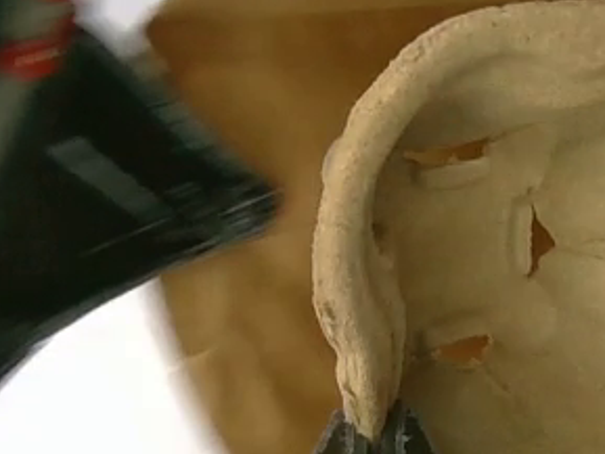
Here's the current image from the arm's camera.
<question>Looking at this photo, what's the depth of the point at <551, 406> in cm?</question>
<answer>17.6 centimetres</answer>
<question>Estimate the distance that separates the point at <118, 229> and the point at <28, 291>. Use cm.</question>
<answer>2.7 centimetres</answer>
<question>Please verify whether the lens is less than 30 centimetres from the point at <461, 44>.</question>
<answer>yep</answer>
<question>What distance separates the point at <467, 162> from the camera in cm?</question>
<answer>16.8 centimetres</answer>
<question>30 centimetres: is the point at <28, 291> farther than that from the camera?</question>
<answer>nope</answer>
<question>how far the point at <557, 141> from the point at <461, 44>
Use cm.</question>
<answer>6.2 centimetres</answer>
